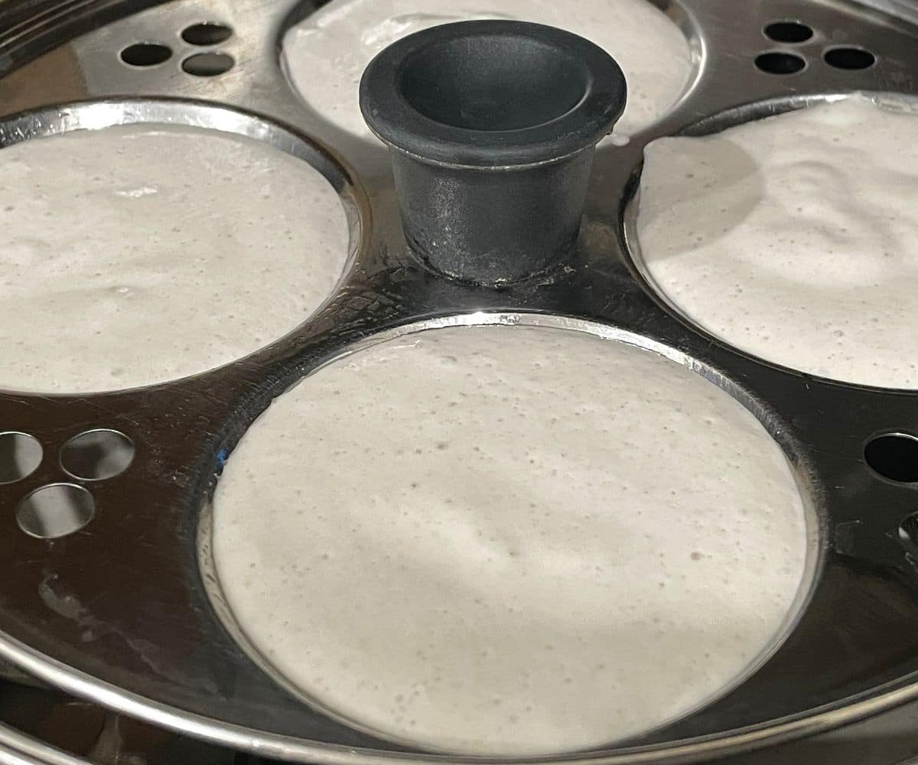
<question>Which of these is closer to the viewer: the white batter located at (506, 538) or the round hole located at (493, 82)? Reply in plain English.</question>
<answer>In this photo, of the white batter located at (506, 538) and the round hole located at (493, 82), the one closer to the camera is the white batter.</answer>
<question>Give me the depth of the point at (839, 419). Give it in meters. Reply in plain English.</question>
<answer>The estimated depth of the point at (839, 419) from the camera is 0.230 m.</answer>
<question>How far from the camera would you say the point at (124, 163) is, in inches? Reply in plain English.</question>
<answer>The point at (124, 163) appears at a camera distance of 11.0 in.</answer>
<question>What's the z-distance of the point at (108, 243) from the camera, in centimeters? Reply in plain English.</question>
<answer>Seen from the camera, the point at (108, 243) lies at a depth of 26.1 cm.</answer>
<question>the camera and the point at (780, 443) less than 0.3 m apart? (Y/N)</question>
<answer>Y</answer>
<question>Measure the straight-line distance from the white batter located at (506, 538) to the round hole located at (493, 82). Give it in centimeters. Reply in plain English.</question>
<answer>The estimated distance from the round hole located at (493, 82) to the white batter located at (506, 538) is 7.4 cm.</answer>
